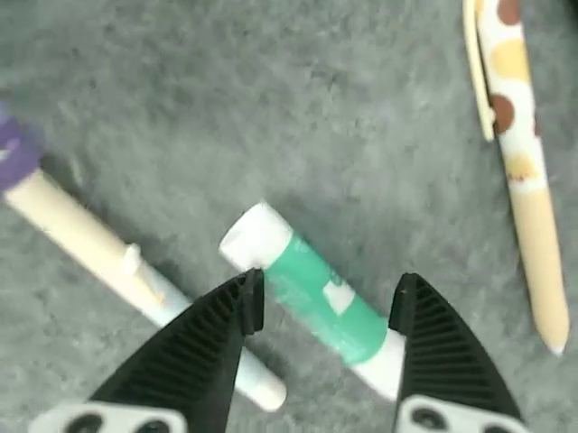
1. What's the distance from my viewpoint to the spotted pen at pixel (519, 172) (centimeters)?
12.5
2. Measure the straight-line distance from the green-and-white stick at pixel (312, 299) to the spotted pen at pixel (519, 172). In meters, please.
0.075
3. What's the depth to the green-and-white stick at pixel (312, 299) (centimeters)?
12.7
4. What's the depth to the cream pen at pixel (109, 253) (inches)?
5.0
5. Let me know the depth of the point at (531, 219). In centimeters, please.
13.1
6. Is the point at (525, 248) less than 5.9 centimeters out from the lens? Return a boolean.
False
